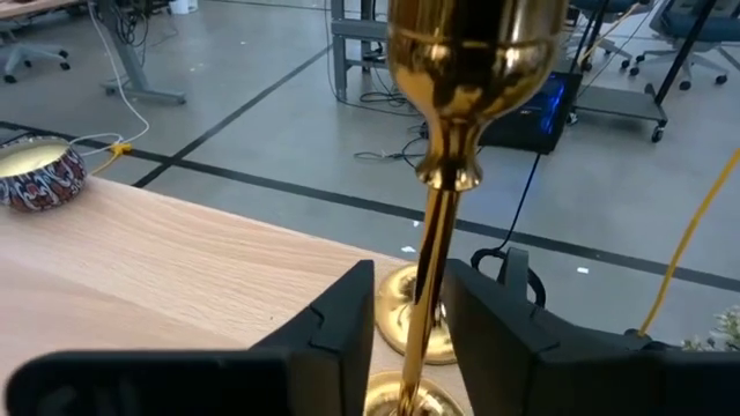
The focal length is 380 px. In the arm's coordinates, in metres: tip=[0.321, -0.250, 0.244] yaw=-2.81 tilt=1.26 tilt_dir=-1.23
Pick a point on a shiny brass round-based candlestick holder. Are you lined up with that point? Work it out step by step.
Shiny brass round-based candlestick holder: at (394, 296)
Going straight down, the gripper lands: below the picture
Offset right in the picture ≈ -0.001 m
Offset up in the picture ≈ 0.065 m
Picture right, in the arm's axes = (cos(yaw), sin(yaw)) = (cos(-2.81), sin(-2.81)) = (-0.946, -0.326)
Picture up, in the arm's axes = (-sin(yaw), cos(yaw)) = (0.326, -0.946)
Move = offset right × picture right + offset up × picture up = -0.001 × (-0.946, -0.326) + 0.065 × (0.326, -0.946) = (0.022, -0.061) m
Goal = tip + move = (0.321, -0.250) + (0.022, -0.061) = (0.343, -0.311) m
Distance to move = √(0.022² + (-0.061)²) = 0.065 m
Lined up (within 0.02 m)? 0.065 ≥ 0.02, so no
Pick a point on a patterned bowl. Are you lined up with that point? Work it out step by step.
Patterned bowl: at (42, 165)
Going straight down, the gripper lands: below the picture
Offset right in the picture ≈ -0.250 m
Offset up in the picture ≈ 0.154 m
Picture right, in the arm's axes = (cos(yaw), sin(yaw)) = (cos(-2.81), sin(-2.81)) = (-0.946, -0.326)
Picture up, in the arm's axes = (-sin(yaw), cos(yaw)) = (0.326, -0.946)
Move = offset right × picture right + offset up × picture up = -0.250 × (-0.946, -0.326) + 0.154 × (0.326, -0.946) = (0.287, -0.064) m
Goal = tip + move = (0.321, -0.250) + (0.287, -0.064) = (0.608, -0.314) m
Distance to move = √(0.287² + (-0.064)²) = 0.294 m
Lined up (within 0.02 m)? 0.294 ≥ 0.02, so no
